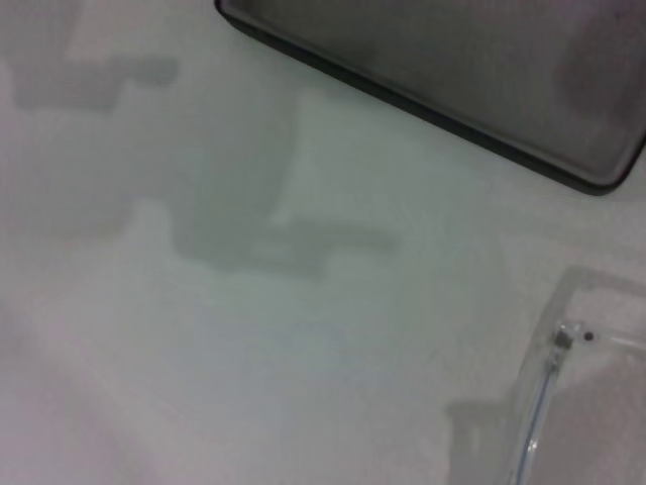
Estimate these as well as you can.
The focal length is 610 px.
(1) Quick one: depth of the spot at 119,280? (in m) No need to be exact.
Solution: ~0.25m
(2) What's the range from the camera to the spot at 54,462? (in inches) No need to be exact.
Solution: ~10in
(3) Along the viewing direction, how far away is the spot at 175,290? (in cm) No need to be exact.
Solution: ~24cm
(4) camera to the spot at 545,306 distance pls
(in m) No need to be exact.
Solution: ~0.20m
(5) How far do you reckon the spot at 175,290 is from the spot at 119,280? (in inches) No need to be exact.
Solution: ~1in
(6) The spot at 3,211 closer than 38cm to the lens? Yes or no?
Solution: yes
